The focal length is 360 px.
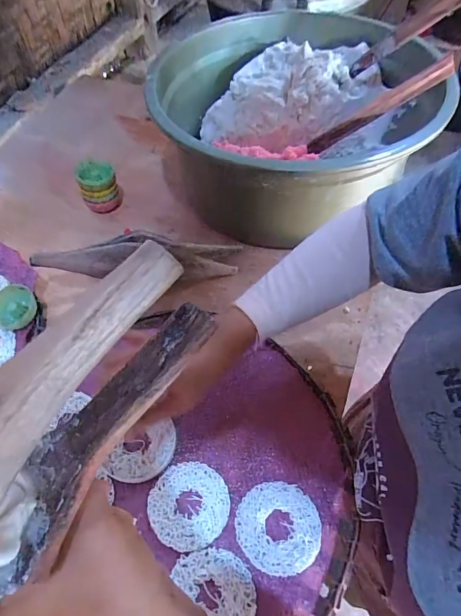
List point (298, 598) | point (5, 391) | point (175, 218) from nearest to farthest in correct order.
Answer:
point (5, 391) < point (298, 598) < point (175, 218)

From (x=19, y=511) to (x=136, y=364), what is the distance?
0.085 m

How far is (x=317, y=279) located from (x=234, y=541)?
10.54 inches

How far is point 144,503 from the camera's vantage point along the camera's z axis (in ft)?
1.133

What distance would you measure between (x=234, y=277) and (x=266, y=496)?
30.6 centimetres

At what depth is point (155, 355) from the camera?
0.601 ft

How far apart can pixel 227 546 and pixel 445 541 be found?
18.9cm

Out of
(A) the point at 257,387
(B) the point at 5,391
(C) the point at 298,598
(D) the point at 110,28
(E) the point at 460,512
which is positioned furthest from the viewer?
(D) the point at 110,28

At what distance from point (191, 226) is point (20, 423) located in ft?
1.680

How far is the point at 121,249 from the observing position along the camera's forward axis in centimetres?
46.5

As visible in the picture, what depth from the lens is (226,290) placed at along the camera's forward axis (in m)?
0.531

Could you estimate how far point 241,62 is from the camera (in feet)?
2.176

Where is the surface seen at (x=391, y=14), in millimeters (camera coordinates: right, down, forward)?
(702, -1277, 1805)

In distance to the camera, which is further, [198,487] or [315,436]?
[315,436]

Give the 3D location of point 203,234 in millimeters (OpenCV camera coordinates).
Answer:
(-48, -111, 598)

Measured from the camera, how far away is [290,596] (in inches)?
11.84

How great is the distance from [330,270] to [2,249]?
449mm

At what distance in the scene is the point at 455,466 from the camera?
0.250 metres

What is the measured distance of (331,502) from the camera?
350 millimetres

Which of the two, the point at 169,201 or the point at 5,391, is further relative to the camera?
the point at 169,201

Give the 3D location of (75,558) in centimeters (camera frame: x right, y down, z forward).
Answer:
(-7.6, 12.4, 15.8)

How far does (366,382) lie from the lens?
137.2 centimetres

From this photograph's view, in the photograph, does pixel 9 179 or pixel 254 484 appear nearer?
pixel 254 484
